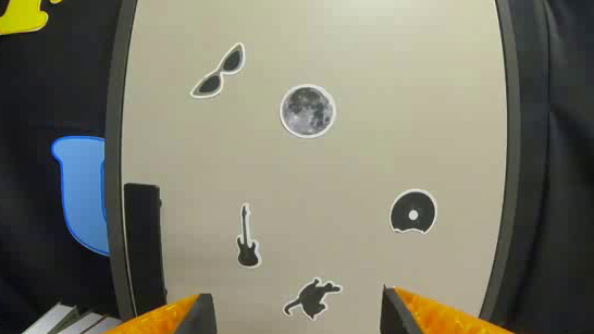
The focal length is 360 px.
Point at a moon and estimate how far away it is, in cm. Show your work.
Position in the image: (308, 112)
Edge pixels: (280, 111), (335, 111)
Size in the image = 335 - 280 = 55 px
Physical size ≈ 4.6 cm
Distance = focal length * physical size / size in the image = 360 * 4.6 / 55 = 30.1 cm
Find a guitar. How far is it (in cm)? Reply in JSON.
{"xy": [244, 243], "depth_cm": 29.1}
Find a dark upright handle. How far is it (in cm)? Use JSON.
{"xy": [145, 247], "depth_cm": 27.1}
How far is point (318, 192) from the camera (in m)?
0.29
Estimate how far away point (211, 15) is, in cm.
29.3
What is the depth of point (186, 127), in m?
0.29
